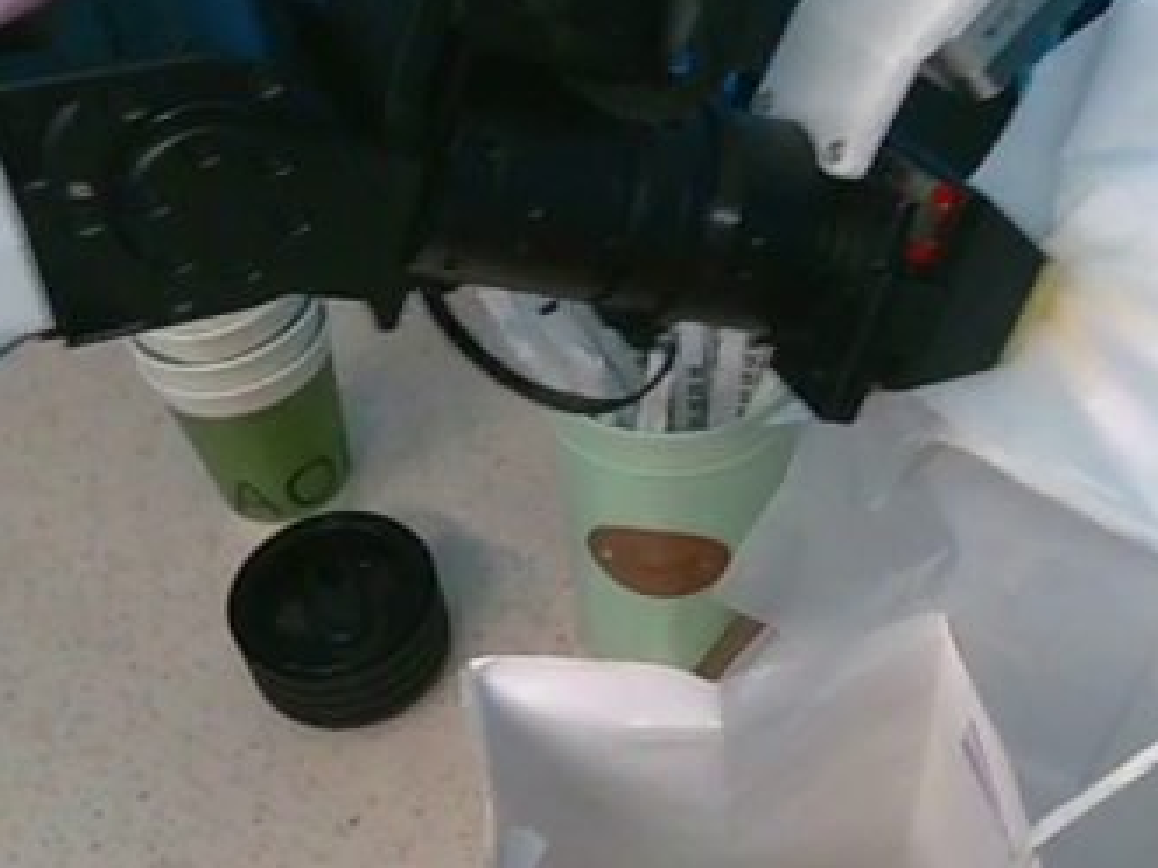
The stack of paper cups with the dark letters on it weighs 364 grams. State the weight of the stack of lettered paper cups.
364 grams
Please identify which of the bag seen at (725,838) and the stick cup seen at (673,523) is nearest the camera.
Weighing the bag seen at (725,838) against the stick cup seen at (673,523) for camera distance, the nearer is the bag.
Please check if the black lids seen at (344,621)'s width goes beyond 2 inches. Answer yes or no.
yes
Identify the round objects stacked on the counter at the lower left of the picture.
A stack of black lids
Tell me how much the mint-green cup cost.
The photo can't show what the mint-green cup cost.
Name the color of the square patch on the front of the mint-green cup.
The patch on the mint-green cup isn't square; it's a rounded brown shape.
